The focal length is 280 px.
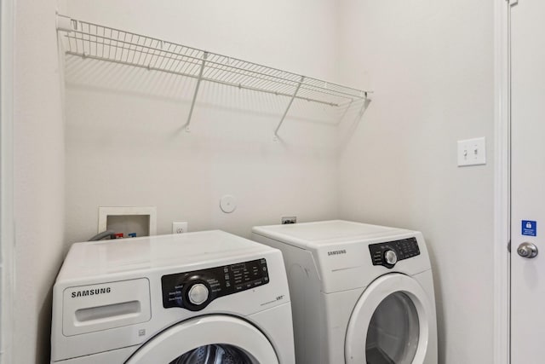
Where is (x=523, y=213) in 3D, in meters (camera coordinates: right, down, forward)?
(0.99, 0.12, 1.09)

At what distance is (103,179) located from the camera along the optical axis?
129cm

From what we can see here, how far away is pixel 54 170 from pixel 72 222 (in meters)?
0.43

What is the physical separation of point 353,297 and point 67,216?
1.25m

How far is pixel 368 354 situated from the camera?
125 cm

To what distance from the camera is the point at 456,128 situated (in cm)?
131

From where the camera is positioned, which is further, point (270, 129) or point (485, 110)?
point (270, 129)

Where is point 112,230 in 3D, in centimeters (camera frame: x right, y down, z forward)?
(-75, 23, 130)

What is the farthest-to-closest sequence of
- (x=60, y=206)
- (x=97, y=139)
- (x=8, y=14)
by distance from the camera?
(x=97, y=139), (x=60, y=206), (x=8, y=14)

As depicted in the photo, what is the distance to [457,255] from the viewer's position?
130 cm

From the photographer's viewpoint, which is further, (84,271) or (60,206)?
(60,206)

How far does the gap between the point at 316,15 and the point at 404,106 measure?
95 cm

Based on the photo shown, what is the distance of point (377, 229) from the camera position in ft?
4.63

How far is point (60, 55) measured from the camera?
1039mm

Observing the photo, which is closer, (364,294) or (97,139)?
(364,294)

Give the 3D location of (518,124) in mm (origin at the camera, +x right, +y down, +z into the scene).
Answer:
(978, -231, 1105)

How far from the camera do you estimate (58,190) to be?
38.7 inches

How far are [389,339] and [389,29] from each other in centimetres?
168

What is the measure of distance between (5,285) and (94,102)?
3.90 feet

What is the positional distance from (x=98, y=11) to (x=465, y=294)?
2.14 meters

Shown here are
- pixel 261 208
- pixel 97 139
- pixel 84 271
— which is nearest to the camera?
pixel 84 271

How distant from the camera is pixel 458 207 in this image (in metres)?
1.30

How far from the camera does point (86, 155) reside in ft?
4.13
